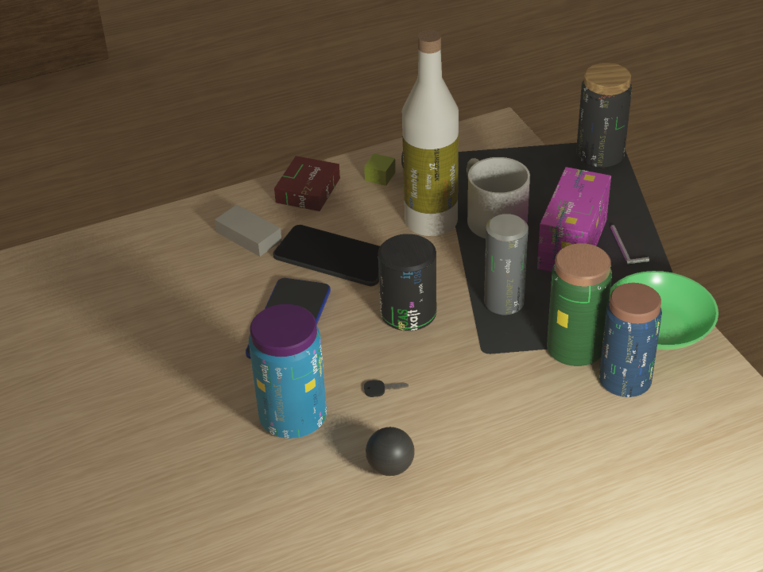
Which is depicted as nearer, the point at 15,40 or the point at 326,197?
the point at 326,197

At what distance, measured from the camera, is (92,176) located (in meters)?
3.300

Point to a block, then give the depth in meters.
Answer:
(248,230), 1.849 meters

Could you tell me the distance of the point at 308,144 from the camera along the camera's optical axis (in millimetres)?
3376

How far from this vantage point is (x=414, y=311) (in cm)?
169.2

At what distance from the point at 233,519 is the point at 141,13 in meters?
2.692

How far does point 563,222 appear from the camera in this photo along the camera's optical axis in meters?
1.749

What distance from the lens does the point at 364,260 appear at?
181.5cm

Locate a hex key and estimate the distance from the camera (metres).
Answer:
(625, 251), 1.815 metres

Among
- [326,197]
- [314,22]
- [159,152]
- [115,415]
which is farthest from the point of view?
[314,22]

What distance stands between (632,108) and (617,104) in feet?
5.266

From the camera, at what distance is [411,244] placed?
66.13 inches

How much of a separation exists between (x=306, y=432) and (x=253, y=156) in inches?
72.84

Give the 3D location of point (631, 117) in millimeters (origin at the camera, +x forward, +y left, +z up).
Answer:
(3418, -648, 436)

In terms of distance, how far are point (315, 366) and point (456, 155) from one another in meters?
0.426

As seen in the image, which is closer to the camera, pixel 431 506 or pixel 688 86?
pixel 431 506

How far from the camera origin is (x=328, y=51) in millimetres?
3710

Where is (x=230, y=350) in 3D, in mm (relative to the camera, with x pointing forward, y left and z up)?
(1702, 194, -84)

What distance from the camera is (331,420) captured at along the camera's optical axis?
1605 millimetres
